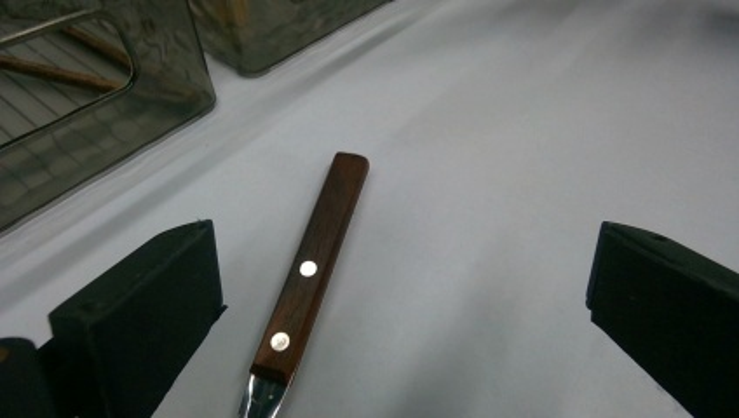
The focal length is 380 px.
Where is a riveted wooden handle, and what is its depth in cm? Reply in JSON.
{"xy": [283, 343], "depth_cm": 12.0}
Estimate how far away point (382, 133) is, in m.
0.19
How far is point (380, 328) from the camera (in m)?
0.13
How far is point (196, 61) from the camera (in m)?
0.17
